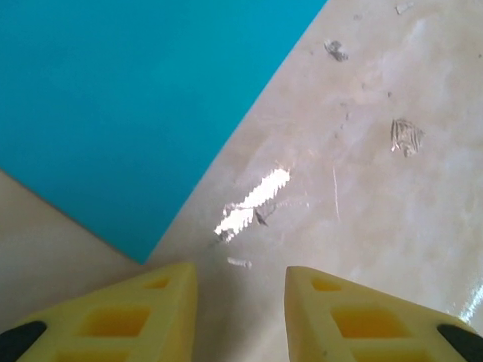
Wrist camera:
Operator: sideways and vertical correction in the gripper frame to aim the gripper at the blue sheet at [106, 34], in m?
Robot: 0.031 metres left and 0.055 metres up
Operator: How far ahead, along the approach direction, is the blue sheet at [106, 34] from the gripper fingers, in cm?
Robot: 2.0 centimetres
